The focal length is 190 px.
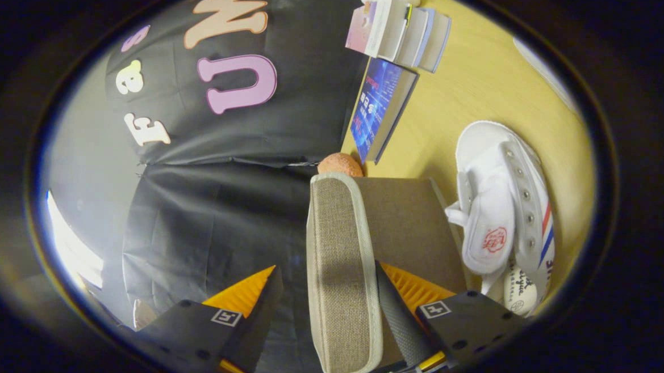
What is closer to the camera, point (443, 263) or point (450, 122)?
point (443, 263)

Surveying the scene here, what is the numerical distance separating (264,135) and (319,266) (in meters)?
0.793

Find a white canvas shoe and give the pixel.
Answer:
(504, 211)

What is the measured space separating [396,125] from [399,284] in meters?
0.332

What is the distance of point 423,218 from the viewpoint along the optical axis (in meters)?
0.182

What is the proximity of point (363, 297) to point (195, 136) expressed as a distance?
0.998m

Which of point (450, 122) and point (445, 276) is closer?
point (445, 276)

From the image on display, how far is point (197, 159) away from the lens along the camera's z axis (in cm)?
83.7

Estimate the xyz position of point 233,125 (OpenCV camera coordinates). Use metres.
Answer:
(-0.438, -0.320, 0.710)

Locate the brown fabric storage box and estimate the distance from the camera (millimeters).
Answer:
(413, 221), 178 millimeters

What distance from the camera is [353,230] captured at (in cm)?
14.5

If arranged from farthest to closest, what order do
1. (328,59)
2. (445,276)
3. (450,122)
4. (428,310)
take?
1. (328,59)
2. (450,122)
3. (445,276)
4. (428,310)

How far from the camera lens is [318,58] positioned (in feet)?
1.614

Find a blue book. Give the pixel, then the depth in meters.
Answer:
(382,109), 0.322 meters

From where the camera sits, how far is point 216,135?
74.0 centimetres

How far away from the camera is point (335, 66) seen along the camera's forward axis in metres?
0.526

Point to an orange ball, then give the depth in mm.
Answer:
(340, 164), 494 mm

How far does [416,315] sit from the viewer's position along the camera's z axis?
0.063 meters

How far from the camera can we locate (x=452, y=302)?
6.1cm

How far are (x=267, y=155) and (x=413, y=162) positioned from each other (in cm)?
75.4

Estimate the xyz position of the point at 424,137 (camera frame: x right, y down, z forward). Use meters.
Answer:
(0.148, -0.092, 0.266)
